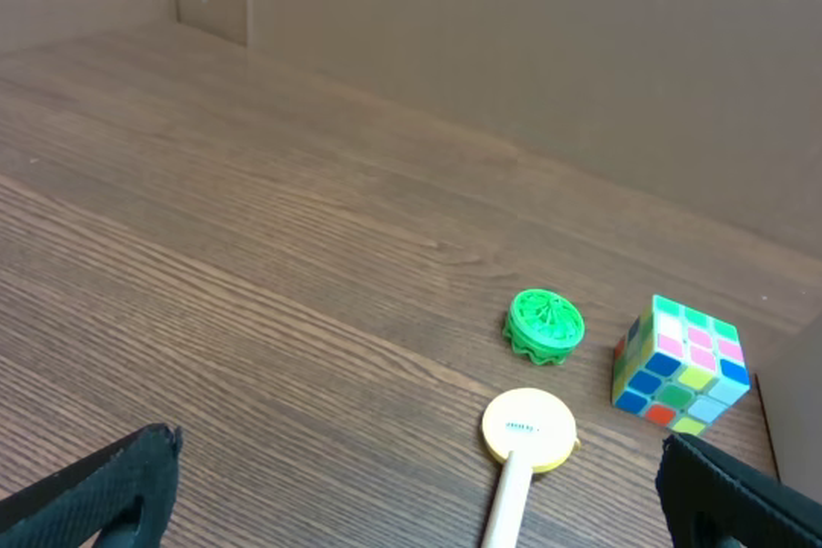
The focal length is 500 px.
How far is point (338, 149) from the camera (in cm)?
49.1
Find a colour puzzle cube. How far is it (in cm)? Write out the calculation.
Location: (682, 381)
Opposite edges: (619, 342), (742, 394)
Apparent size = sqrt((742 - 619)**2 + (394 - 342)**2) = 134 px
Actual size ~ 7.9 cm
Distance = focal length * actual size / apparent size = 500 * 7.9 / 134 = 29.5 cm
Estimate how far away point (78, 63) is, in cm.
50.1
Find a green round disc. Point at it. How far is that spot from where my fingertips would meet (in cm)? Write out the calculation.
Where the fingertips would meet: at (417, 450), depth ~ 9.5 cm
Green round disc: at (544, 326), depth ~ 32.9 cm
Ahead = object depth - fingertip depth = 32.9 - 9.5 = 23.4 cm
Right of the fingertips ~ 8.2 cm
Down from the fingertips ~ 0.0 cm
Total distance = sqrt(ahead**2 + right**2 + down**2) = sqrt(23.4**2 + 8.2**2 + 0.0**2) = 24.8 cm
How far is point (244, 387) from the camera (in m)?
0.269
